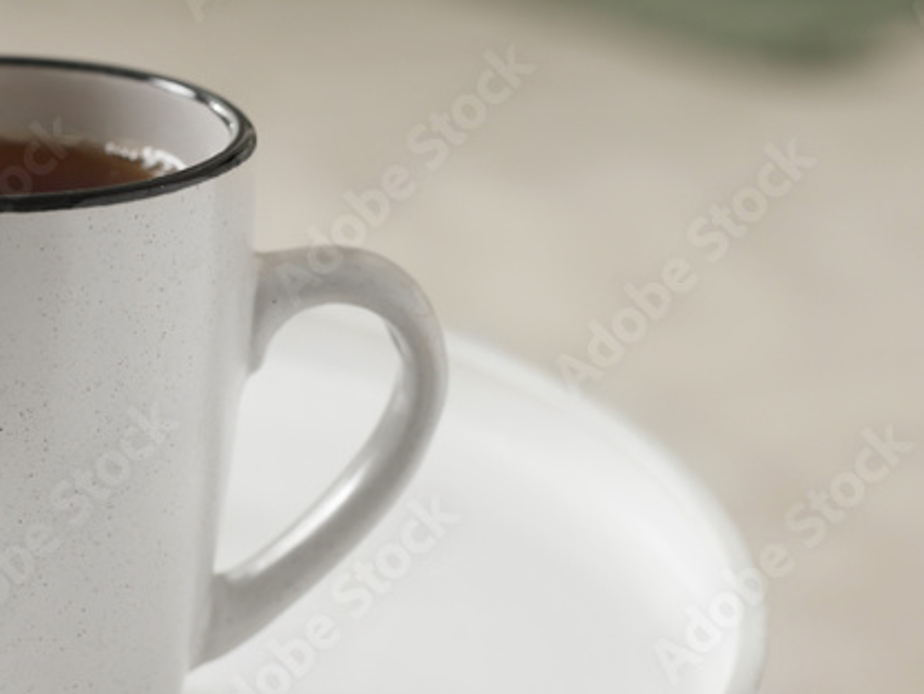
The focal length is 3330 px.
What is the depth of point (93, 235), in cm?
47.1
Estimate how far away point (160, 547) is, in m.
0.497
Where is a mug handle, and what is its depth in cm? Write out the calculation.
Pixel: (368, 465)
Opposite edges: (222, 655), (381, 257)
Size in the image = √((381 - 222)² + (655 - 257)²) = 429 px
Actual size ≈ 6.7 cm
Distance from the camera = focal length × actual size / size in the image = 3330 × 6.7 / 429 = 52.0 cm
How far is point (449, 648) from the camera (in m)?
0.556
